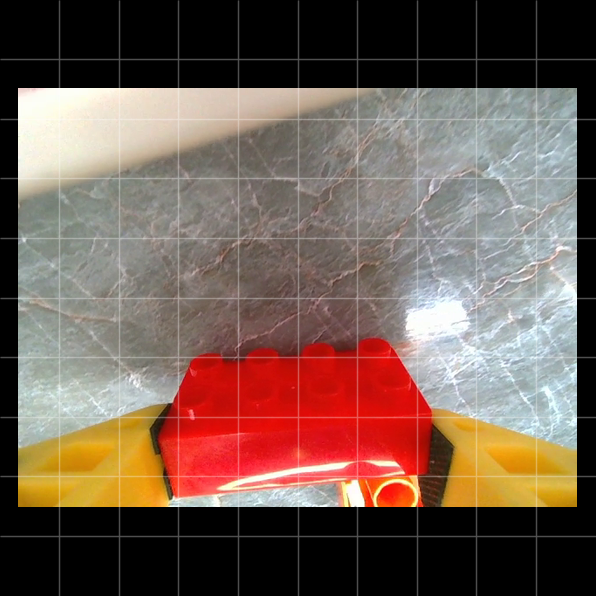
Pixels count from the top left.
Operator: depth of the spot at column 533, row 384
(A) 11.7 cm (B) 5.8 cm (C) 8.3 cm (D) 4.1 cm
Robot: A
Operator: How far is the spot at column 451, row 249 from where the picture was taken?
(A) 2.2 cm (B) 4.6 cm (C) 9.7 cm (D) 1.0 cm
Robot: C
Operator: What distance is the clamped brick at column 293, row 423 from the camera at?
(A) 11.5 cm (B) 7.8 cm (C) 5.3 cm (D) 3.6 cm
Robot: B
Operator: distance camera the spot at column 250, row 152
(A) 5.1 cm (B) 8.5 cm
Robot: B
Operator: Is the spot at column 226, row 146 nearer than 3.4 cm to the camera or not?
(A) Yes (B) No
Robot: B
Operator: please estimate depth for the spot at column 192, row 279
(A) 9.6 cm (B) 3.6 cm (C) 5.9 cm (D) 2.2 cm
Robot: A
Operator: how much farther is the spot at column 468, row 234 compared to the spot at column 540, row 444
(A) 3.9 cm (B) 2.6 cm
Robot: B
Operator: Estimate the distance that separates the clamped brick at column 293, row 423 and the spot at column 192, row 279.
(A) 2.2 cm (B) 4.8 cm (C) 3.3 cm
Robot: B
